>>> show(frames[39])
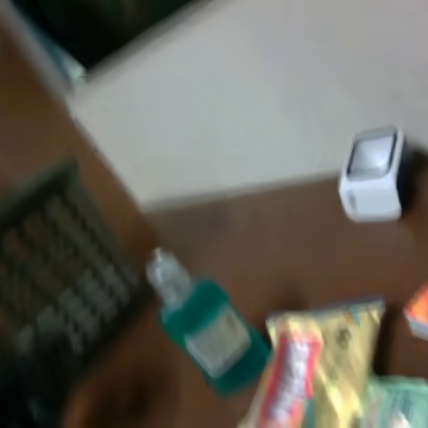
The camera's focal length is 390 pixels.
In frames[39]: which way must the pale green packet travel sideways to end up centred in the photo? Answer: Left
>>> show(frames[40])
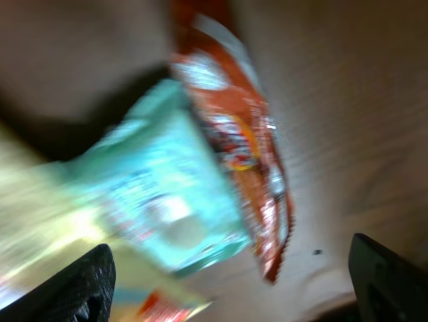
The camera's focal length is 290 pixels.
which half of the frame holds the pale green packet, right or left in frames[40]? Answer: Left
